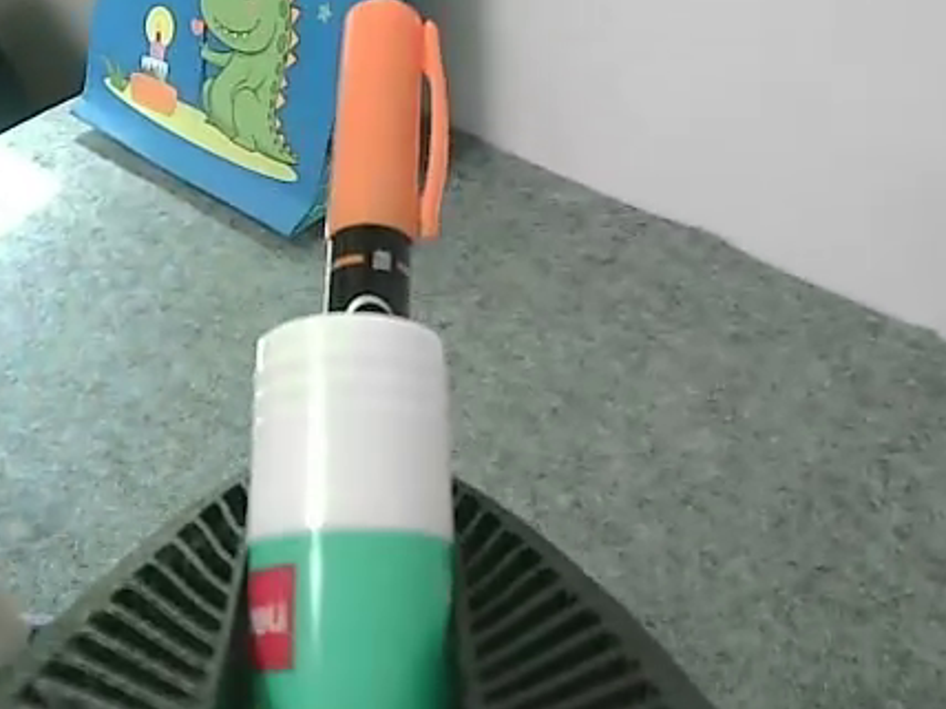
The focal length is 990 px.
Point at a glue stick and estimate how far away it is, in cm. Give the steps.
Position in the image: (350, 471)
Opposite edges: (248, 577), (449, 577)
Span in pixels = 449 - 248 = 201 px
True span: about 2.2 cm
Depth = focal length * true span / span in pixels = 990 * 2.2 / 201 = 10.8 cm
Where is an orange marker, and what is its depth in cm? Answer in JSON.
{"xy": [385, 206], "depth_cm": 12.0}
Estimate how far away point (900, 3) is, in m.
0.372
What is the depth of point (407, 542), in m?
0.108
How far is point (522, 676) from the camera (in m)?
0.095
